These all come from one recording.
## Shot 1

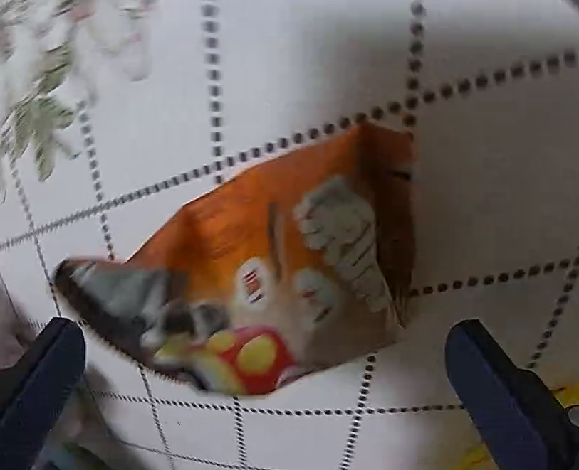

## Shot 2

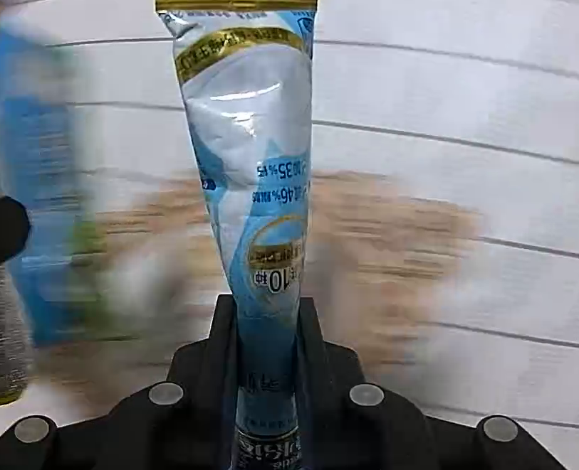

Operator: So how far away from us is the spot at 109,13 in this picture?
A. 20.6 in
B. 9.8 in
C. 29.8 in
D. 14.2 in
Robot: D
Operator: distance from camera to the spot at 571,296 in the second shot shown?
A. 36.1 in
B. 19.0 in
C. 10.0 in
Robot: C
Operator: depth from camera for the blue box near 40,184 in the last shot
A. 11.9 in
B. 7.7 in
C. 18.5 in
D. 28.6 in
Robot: A
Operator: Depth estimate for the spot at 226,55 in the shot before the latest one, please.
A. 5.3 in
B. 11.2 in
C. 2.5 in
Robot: A
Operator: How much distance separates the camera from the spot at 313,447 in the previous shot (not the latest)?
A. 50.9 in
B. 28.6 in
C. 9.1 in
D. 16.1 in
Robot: C
